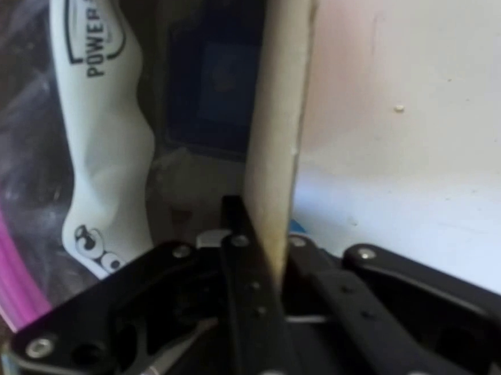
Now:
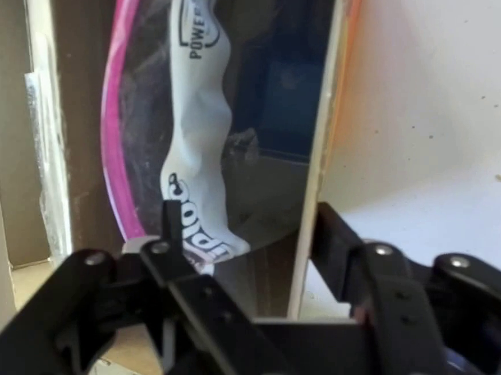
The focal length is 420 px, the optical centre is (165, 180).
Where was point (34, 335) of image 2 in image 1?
on the gripper
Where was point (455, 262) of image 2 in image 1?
on the gripper
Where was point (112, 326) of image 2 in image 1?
on the gripper
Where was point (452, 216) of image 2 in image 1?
out of view
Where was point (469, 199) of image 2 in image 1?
out of view
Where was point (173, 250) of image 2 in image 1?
on the gripper
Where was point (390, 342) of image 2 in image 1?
on the gripper
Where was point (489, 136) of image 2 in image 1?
out of view
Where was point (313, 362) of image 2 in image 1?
on the gripper
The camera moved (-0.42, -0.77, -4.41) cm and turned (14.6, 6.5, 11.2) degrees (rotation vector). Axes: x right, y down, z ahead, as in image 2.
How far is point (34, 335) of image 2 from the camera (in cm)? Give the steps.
Same point in image 1: it moves with the camera, so can't triangulate
Estimated depth: about 8.8 cm
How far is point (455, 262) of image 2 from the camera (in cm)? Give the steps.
Same point in image 1: it moves with the camera, so can't triangulate
Estimated depth: about 11.5 cm
